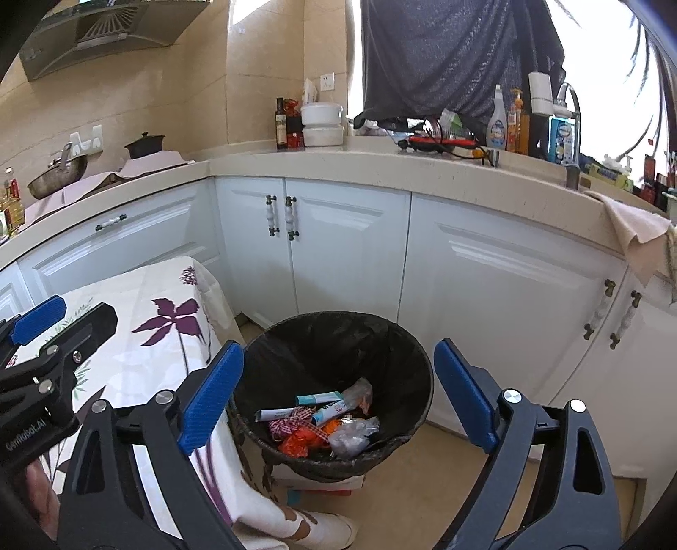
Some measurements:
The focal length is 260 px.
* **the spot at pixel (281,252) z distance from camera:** 76.5cm
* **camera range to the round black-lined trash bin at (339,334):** 45.2cm
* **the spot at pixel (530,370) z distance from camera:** 41.1cm
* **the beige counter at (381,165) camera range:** 43.7cm
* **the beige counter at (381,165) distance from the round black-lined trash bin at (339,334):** 31.1cm
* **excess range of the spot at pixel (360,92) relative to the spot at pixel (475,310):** 56.4cm
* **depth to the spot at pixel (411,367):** 36.3cm
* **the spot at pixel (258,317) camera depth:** 106.1cm
